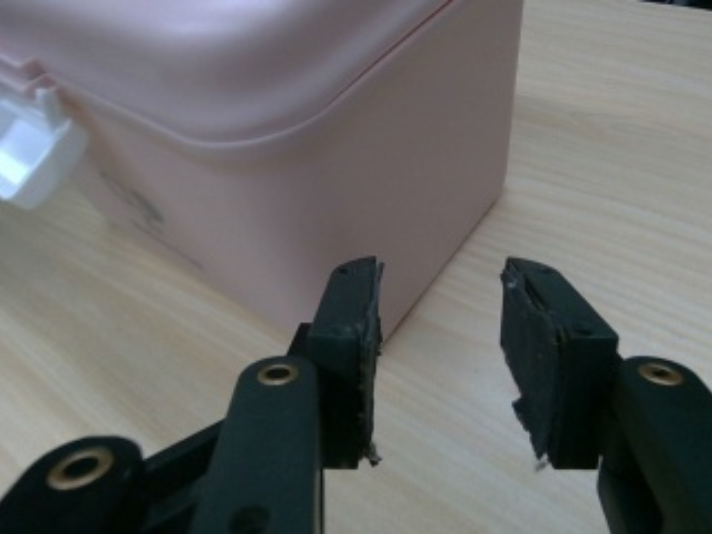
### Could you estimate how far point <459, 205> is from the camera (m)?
0.22 m

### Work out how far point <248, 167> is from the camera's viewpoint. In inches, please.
5 in

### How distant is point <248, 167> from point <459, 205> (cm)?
12 cm

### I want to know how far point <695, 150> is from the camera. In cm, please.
26 cm

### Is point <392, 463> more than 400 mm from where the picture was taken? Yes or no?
no

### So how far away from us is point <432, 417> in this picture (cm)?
19 cm

